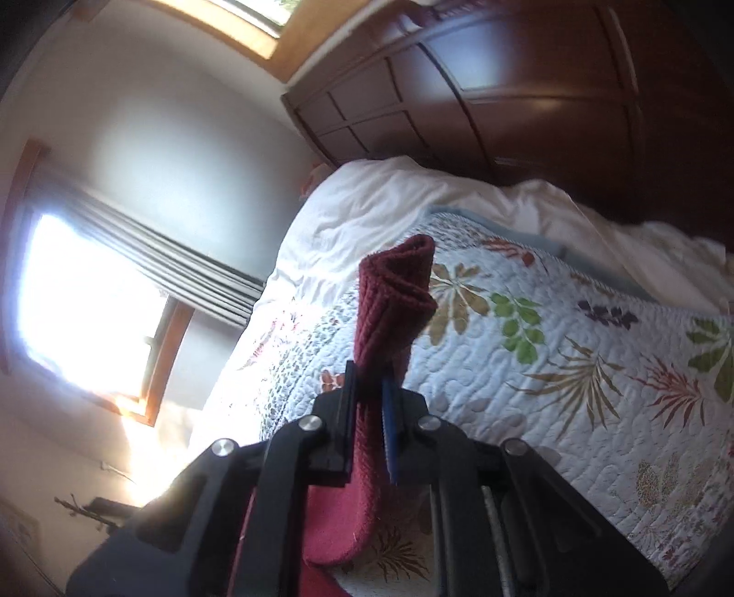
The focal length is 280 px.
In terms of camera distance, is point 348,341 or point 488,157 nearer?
point 348,341

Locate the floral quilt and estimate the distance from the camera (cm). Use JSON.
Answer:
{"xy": [574, 368], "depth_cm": 21.1}

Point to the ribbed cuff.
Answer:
(399, 285)

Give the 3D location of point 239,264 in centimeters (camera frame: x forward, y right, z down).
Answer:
(175.7, -87.8, -25.4)

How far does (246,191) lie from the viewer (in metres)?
1.636

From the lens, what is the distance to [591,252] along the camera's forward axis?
1.154 ft

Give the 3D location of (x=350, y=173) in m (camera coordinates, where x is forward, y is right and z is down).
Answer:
(0.859, -0.060, -0.420)

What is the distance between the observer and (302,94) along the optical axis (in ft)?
3.008

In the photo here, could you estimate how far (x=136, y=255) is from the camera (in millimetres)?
1310

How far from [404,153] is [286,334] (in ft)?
2.317

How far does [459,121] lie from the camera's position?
504 millimetres

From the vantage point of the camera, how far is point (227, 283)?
1.696 metres

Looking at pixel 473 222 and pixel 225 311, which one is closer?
pixel 473 222

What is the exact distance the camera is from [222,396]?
120.5 cm

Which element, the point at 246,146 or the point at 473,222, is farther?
the point at 246,146

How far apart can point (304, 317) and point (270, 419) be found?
44.4 centimetres

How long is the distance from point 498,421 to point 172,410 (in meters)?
2.668

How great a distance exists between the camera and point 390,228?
2.285 ft

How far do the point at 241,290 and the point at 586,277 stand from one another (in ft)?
6.129
